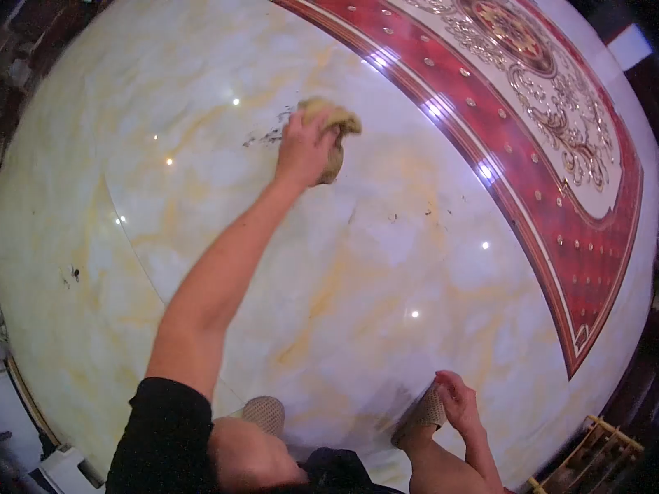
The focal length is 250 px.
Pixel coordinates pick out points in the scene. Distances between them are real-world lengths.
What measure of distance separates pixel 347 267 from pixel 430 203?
23.4 centimetres

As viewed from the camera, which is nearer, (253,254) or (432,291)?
(253,254)

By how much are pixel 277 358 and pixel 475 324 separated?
19.14 inches

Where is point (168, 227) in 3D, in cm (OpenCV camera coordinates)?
(-39.2, -4.8, 52.7)

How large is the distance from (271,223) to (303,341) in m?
0.322

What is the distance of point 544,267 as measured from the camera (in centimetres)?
51.9

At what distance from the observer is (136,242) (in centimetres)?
51.9

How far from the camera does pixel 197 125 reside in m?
0.538

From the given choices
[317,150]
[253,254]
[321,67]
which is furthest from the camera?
[321,67]

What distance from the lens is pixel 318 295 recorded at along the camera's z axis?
0.529m

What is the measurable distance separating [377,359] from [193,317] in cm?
43.6

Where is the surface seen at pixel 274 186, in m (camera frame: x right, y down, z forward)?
(-0.072, -0.079, 0.320)

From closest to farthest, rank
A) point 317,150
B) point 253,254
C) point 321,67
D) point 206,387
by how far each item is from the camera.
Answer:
point 206,387 < point 253,254 < point 317,150 < point 321,67

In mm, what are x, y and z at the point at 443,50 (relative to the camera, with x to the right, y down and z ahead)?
(347, -581, 523)

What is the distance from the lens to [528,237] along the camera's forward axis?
522mm

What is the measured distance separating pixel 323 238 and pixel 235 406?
0.468 metres

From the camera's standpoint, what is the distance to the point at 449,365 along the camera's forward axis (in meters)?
0.534

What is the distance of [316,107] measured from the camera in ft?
1.174

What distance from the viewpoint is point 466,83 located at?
53.3 cm

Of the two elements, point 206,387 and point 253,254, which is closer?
point 206,387

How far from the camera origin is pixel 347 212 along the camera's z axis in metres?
0.527

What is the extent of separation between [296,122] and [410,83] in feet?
1.254

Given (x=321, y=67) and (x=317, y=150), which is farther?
(x=321, y=67)
